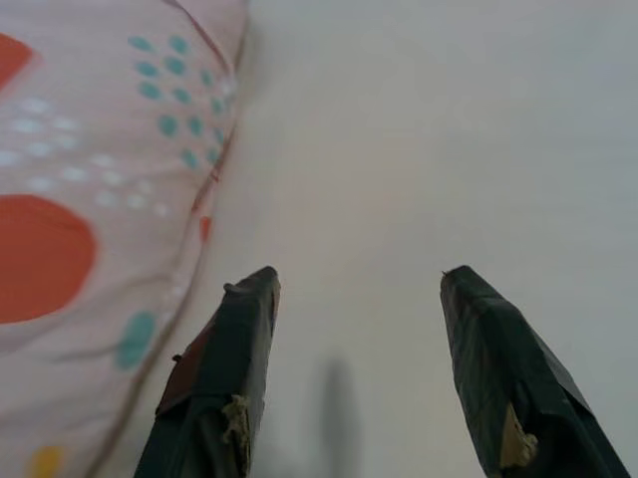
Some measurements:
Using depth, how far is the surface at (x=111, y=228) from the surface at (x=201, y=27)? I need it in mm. Around 180 mm, point to point.
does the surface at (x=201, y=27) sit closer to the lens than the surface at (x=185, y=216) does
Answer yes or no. no
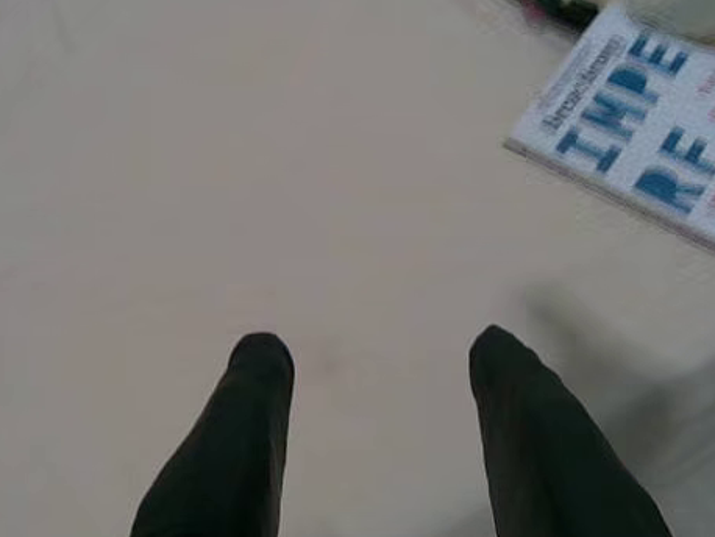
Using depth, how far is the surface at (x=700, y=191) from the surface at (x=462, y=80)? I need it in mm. Around 190 mm, point to point.
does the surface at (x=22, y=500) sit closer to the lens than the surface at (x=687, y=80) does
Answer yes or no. yes
